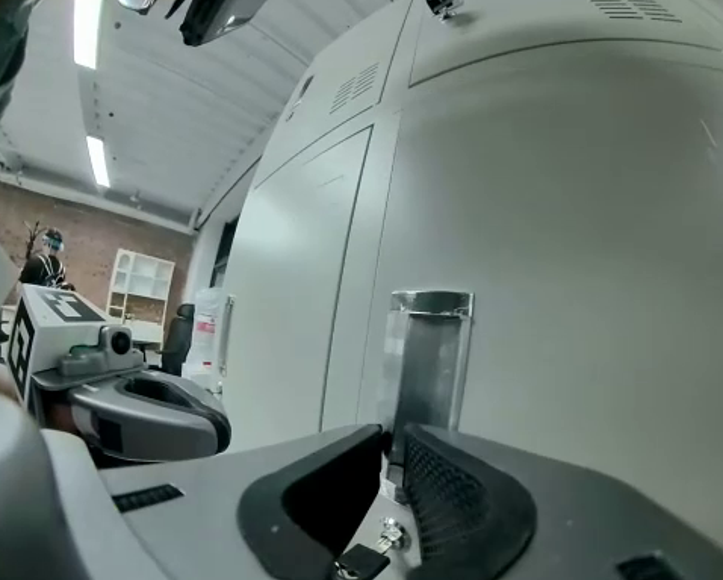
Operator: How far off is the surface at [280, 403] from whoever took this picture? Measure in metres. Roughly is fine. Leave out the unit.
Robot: 0.18
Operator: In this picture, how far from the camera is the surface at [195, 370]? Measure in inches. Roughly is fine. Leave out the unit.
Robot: 46
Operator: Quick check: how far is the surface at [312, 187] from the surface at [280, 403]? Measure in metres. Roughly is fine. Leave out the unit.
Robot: 0.20
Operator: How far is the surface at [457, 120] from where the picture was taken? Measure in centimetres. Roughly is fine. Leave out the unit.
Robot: 12
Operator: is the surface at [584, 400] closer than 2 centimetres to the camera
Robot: No
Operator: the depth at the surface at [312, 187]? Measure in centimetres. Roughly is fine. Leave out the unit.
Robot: 21
